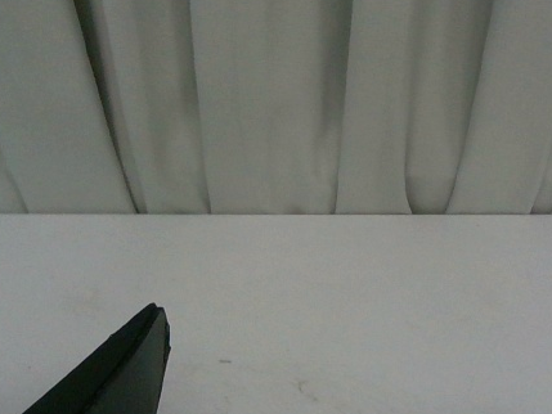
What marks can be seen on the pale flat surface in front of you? A few faint, small dark smudges
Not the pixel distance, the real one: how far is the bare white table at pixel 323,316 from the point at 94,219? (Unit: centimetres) Roughly 30.9 centimetres in a straight line.
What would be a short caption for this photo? Empty white table before grey curtains
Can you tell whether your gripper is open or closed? No, only one dark finger-like part is in view, so it's not possible to tell.
